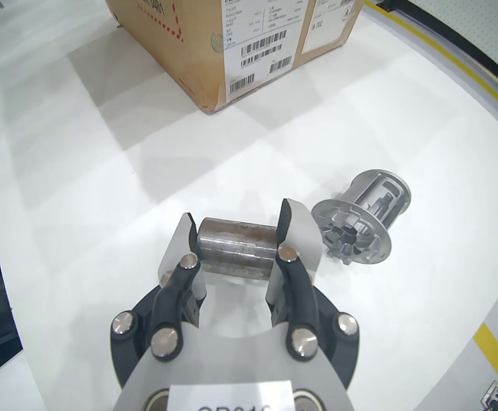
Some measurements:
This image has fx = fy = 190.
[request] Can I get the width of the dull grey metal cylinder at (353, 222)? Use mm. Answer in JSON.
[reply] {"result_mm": 50}
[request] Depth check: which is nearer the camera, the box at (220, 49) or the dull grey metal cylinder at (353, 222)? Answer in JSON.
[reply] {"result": "dull grey metal cylinder"}
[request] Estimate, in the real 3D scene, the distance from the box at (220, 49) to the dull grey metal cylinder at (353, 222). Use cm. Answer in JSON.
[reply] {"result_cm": 16.7}
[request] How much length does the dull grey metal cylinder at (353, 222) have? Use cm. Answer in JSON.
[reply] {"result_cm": 7.2}
